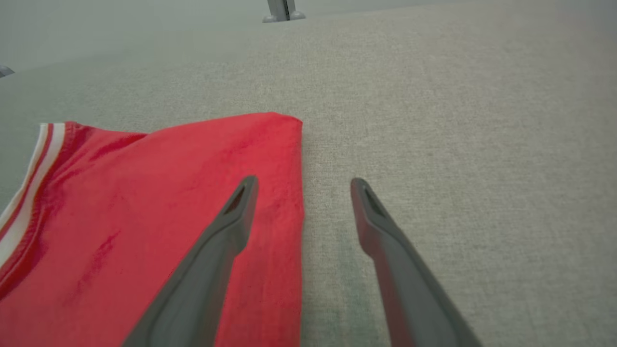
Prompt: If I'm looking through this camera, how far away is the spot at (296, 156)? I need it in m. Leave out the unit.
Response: 0.173

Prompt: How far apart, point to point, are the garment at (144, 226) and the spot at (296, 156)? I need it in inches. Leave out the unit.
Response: 4.4

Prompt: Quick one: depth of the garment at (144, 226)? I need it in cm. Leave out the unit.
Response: 15.5

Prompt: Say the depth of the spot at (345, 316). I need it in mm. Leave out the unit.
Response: 136

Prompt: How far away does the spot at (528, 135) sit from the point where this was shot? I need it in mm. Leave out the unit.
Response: 177

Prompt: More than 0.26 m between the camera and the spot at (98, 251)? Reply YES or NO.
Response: NO

